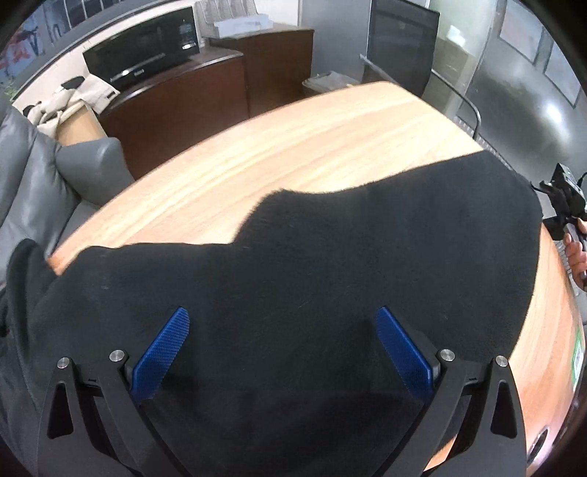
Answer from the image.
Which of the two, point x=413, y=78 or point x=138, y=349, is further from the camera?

Point x=413, y=78 is the farther one.

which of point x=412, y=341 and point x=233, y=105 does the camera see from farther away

It's point x=233, y=105.

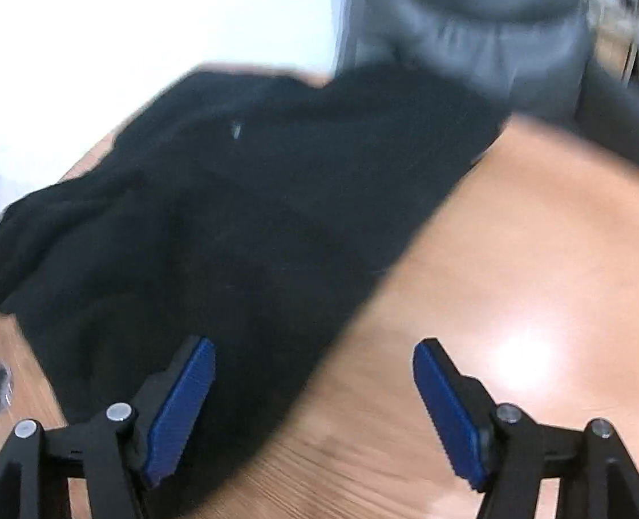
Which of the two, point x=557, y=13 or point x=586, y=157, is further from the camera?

Point x=557, y=13 is the farther one.

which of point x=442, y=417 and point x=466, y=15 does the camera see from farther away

It's point x=466, y=15.

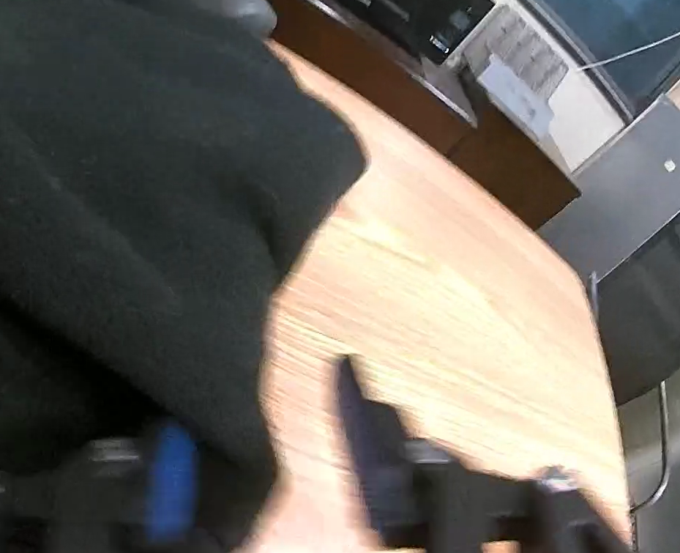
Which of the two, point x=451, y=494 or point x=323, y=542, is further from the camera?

Point x=323, y=542 is the farther one.

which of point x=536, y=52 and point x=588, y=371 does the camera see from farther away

It's point x=536, y=52.

